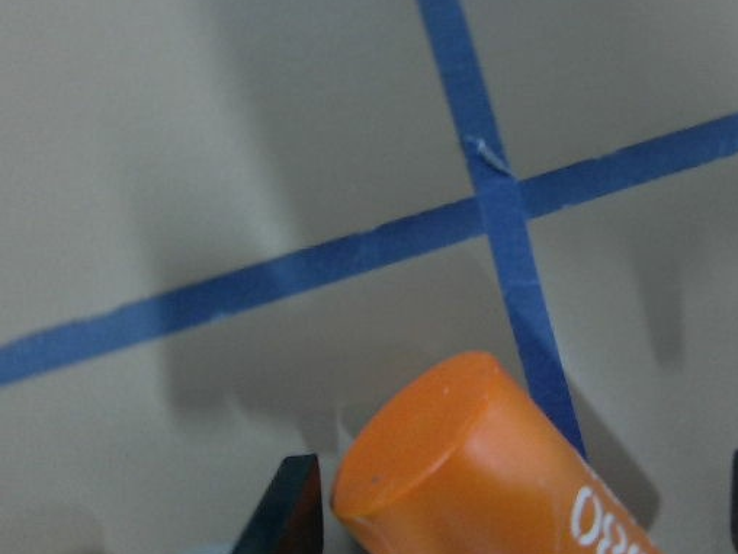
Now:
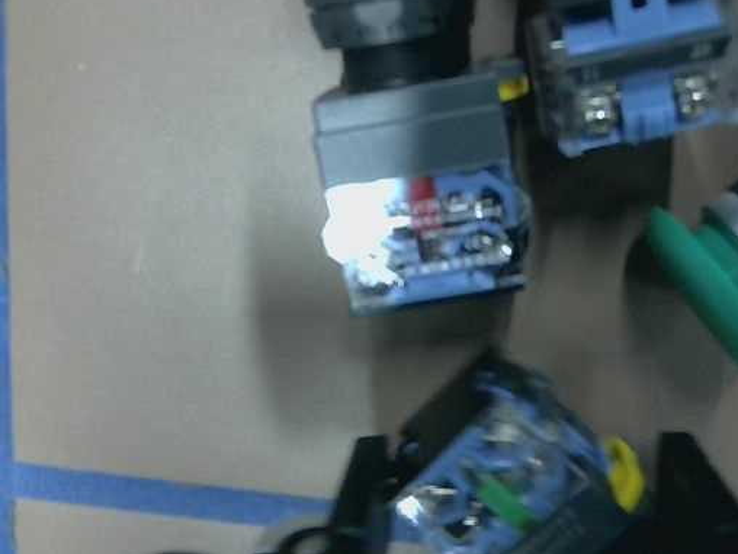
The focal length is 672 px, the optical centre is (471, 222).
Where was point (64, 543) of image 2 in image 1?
out of view
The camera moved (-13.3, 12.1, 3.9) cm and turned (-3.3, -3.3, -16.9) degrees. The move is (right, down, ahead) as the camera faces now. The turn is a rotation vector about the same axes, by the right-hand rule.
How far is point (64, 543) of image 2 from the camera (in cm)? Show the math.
Same point in image 1: out of view, so can't triangulate
Depth by eye ≈ 18.1 cm
